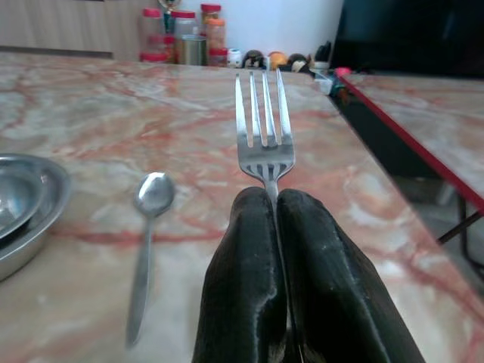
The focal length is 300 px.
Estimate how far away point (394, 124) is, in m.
0.593
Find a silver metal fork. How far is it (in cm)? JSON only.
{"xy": [266, 162], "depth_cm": 12.3}
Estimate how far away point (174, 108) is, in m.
0.565
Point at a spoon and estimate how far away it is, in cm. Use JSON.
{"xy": [155, 194], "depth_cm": 31.3}
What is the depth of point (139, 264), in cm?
25.0
